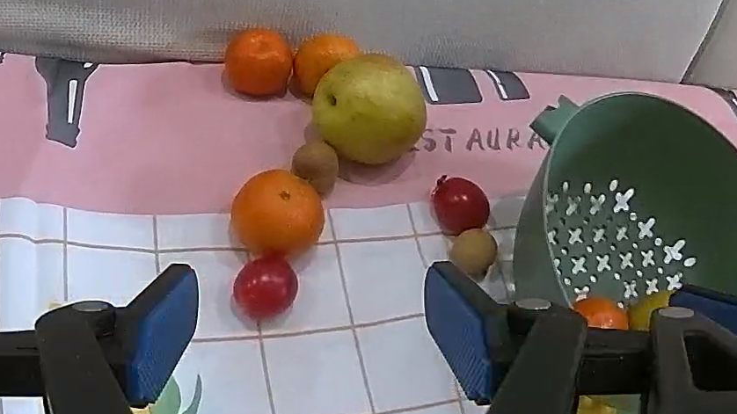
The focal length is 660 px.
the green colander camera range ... 40 centimeters
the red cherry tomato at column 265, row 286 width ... 3 centimeters
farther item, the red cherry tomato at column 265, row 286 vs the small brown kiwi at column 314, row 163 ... the small brown kiwi
